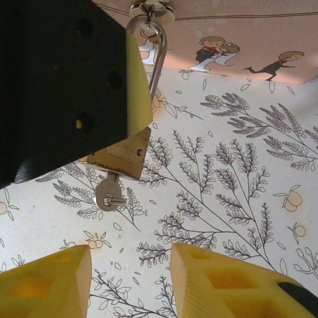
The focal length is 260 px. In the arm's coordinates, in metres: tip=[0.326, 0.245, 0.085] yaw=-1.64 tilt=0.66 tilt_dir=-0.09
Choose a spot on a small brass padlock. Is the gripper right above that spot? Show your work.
Small brass padlock: at (120, 155)
Going straight down, the gripper lands at: (128, 240)
Offset right in the image ≈ -0.004 m
Offset up in the image ≈ 0.039 m
Image right, in the arm's axes = (cos(yaw), sin(yaw)) = (cos(-1.64), sin(-1.64)) = (-0.069, -0.998)
Image up, in the arm's axes = (-sin(yaw), cos(yaw)) = (0.998, -0.069)
Move = offset right * image right + offset up * image up = -0.004 * (-0.069, -0.998) + 0.039 * (0.998, -0.069) = (0.039, 0.001) m
Goal = tip + move = (0.326, 0.245) + (0.039, 0.001) = (0.365, 0.246) m
Distance to move = sqrt(0.039^2 + 0.001^2) = 0.039 m
Lined up (within 0.02 m)? 0.039 >= 0.02, so no
